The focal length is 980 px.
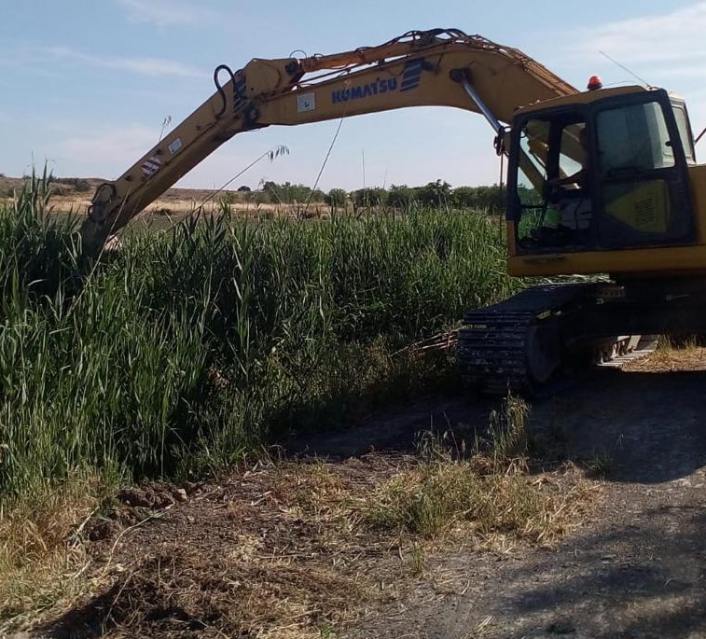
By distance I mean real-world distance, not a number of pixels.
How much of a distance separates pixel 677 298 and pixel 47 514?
628 centimetres

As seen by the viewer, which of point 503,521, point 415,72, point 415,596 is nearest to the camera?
point 415,596

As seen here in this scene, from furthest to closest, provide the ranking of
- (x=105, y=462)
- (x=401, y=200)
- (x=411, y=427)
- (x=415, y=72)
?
(x=401, y=200), (x=415, y=72), (x=411, y=427), (x=105, y=462)

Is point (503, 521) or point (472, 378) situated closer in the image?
point (503, 521)

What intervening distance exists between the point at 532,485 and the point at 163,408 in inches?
112

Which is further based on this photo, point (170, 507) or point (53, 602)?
point (170, 507)

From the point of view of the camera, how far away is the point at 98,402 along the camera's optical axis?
7.00 meters

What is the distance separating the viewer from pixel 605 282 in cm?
977

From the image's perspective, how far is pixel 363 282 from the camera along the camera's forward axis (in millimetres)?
11065

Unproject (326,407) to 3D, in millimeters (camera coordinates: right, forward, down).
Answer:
(-232, 8744, 775)

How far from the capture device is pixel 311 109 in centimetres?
1054

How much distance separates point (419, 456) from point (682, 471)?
5.92 ft

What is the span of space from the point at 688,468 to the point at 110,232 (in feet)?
22.0

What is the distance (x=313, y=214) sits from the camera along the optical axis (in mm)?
11133

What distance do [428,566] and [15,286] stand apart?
12.8 ft

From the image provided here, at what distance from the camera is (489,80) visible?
31.8 ft

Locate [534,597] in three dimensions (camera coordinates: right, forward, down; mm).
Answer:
(831, 4560, 1268)

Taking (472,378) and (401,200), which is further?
(401,200)

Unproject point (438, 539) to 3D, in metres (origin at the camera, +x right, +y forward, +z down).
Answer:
(0.46, 5.35, 1.18)

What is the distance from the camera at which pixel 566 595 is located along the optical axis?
4.55m

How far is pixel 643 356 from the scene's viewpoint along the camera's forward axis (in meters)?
11.5

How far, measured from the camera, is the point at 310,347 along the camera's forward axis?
9102 millimetres

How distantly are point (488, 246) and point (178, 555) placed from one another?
870cm
